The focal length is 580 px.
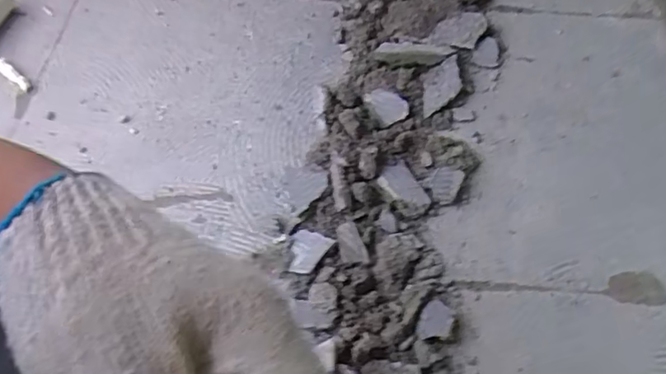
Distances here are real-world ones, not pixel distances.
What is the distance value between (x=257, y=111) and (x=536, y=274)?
1.648 feet

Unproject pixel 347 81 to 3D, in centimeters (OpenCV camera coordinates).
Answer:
(2.4, -17.9, 98.5)

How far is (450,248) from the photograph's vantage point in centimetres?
82.8

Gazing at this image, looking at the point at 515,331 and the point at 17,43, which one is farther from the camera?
the point at 17,43

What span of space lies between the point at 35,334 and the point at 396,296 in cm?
67.0

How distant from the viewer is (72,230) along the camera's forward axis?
0.574 ft

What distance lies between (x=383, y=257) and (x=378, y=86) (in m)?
0.310

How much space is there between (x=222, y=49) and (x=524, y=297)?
26.01 inches

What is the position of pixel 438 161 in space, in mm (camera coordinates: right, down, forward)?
(162, -39, 895)

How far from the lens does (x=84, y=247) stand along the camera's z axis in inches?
6.74

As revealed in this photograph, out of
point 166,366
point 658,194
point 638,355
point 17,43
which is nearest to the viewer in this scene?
point 166,366

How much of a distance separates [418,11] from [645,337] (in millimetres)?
644

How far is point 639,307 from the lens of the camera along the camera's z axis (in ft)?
2.582

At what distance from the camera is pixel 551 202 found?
2.854 ft

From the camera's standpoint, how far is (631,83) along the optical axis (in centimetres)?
98.0

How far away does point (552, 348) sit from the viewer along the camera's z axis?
0.759m

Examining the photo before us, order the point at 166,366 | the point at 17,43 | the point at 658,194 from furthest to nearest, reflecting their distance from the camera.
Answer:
the point at 17,43
the point at 658,194
the point at 166,366

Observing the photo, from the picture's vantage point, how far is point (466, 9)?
1.065 metres

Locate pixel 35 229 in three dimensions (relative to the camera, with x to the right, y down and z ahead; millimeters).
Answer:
(-91, 13, 177)

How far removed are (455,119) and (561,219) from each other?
226 mm

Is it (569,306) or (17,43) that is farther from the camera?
(17,43)

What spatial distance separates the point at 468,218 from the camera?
0.855 m
